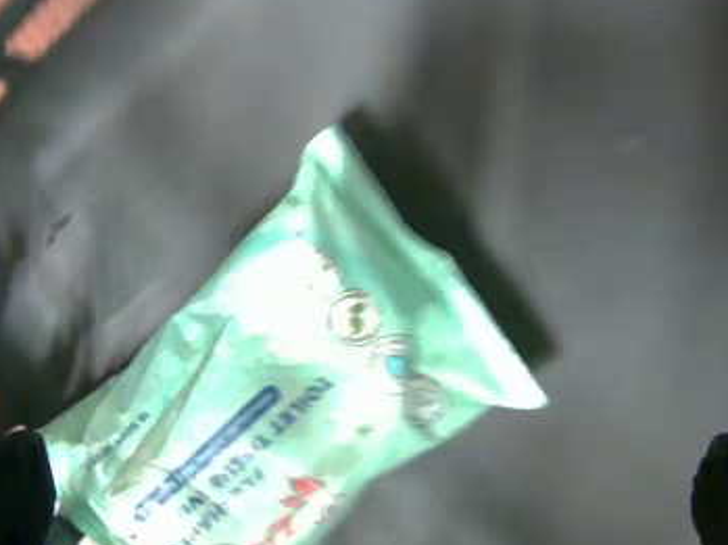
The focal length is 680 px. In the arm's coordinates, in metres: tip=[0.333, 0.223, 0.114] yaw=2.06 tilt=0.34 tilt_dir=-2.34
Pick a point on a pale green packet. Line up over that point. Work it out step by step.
Pale green packet: at (332, 356)
Where the gripper would land: (398, 332)
Gap right in the picture: about -0.016 m
Gap up in the picture: about -0.006 m
Picture right, in the arm's axes = (cos(yaw), sin(yaw)) = (cos(2.06), sin(2.06)) = (-0.470, 0.883)
Picture up, in the arm's axes = (-sin(yaw), cos(yaw)) = (-0.883, -0.470)
Move = gap right * picture right + gap up * picture up = -0.016 * (-0.470, 0.883) + (-0.006) * (-0.883, -0.470) = (0.013, -0.011) m
Goal = tip + move = (0.333, 0.223) + (0.013, -0.011) = (0.346, 0.212) m
Distance to move = sqrt(0.013^2 + (-0.011)^2) = 0.017 m
Lined up before moving (within 0.02 m)? 0.017 < 0.02, so yes
